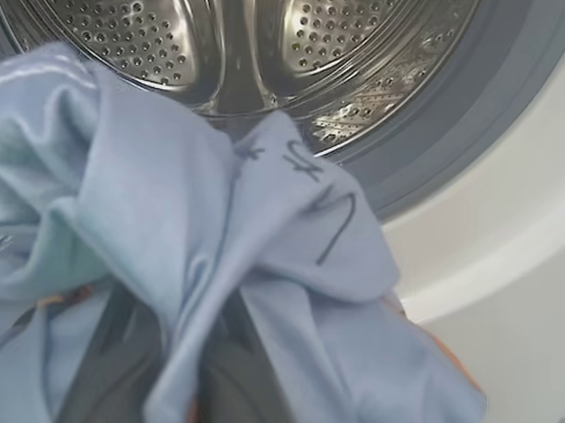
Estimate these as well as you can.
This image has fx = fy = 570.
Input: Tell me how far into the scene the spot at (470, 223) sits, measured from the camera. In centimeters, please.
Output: 36.5 cm from the camera.
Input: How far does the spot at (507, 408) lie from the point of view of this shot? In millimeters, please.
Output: Depth: 465 mm.
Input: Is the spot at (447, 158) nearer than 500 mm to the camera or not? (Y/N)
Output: Y
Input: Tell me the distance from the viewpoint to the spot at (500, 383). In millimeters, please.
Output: Looks like 443 mm.
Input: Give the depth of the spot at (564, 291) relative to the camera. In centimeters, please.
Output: 38.9 cm, roughly.
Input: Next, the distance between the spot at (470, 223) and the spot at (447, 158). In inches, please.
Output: 2.1 in
